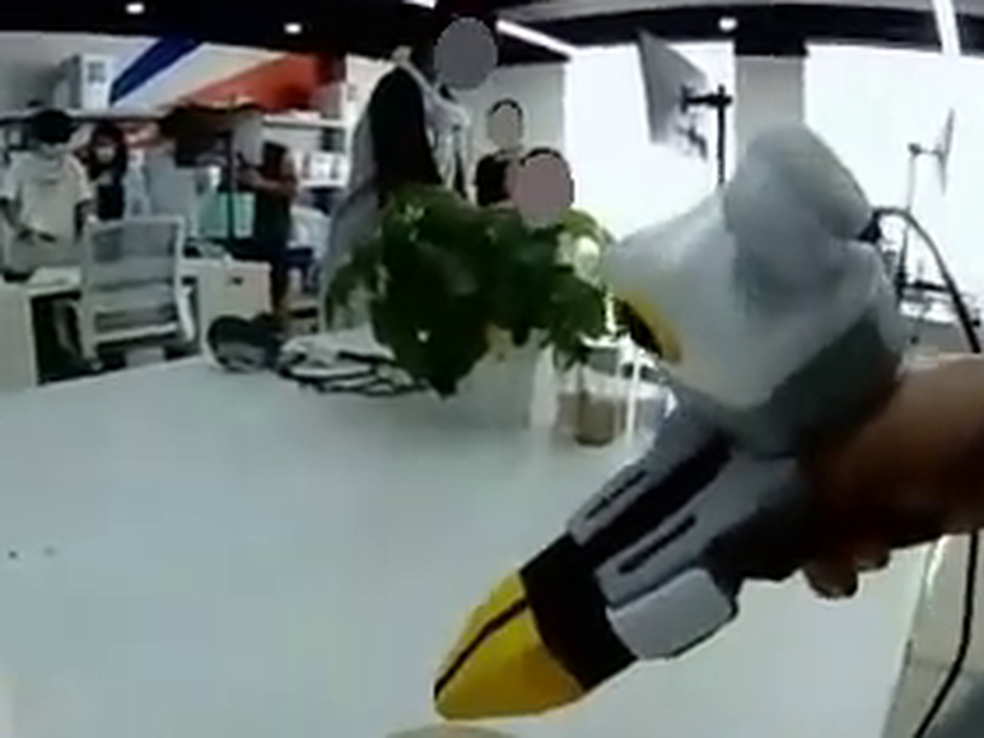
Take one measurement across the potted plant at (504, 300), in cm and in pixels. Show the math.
Real span ≈ 30.3 cm
Edge pixels: (386, 210), (581, 358)
Span in the image = sqrt((581 - 386)^2 + (358 - 210)^2) = 245 px
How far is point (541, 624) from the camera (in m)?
0.213
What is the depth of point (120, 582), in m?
0.540
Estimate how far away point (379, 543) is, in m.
0.620
